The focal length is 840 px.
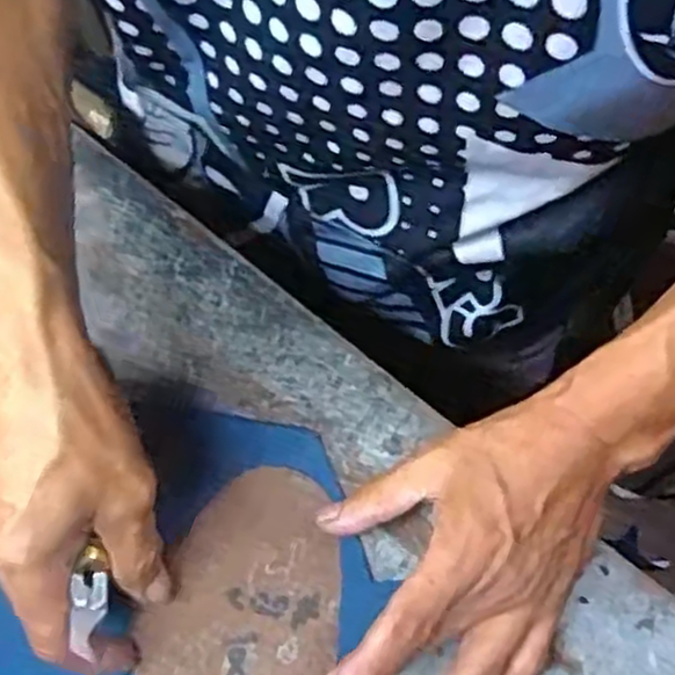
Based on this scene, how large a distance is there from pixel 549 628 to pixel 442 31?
24.3 centimetres

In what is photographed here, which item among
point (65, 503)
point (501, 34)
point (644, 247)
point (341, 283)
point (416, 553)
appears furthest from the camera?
point (644, 247)

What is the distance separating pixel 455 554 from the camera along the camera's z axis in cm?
33.4

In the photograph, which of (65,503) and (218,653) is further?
(218,653)

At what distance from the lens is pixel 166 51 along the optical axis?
0.36 m

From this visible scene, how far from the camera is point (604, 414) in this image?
35.0 cm

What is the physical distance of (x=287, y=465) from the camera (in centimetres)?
40.4

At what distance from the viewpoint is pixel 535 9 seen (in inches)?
10.30

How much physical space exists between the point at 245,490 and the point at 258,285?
0.11 metres

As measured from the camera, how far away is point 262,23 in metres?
0.31

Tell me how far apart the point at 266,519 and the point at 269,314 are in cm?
10.5

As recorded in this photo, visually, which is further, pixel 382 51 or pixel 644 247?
pixel 644 247

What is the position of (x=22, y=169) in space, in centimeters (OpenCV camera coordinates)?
(-11.6, -6.1, 31.6)

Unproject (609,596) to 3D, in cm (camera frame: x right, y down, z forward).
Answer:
(12.5, 12.0, 37.6)

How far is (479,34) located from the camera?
276mm

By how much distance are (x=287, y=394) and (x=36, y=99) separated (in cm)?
17.3

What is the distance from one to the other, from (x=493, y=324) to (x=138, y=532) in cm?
29.7

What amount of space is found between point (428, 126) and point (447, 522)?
0.16m

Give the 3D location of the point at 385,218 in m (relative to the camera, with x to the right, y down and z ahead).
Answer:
(0.024, -0.057, 0.410)

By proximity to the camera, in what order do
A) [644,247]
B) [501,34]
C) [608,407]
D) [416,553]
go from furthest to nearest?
[644,247] → [416,553] → [608,407] → [501,34]

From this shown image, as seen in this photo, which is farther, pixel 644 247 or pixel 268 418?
pixel 644 247

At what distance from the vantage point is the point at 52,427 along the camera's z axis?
0.30 metres

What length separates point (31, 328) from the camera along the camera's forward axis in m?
0.31
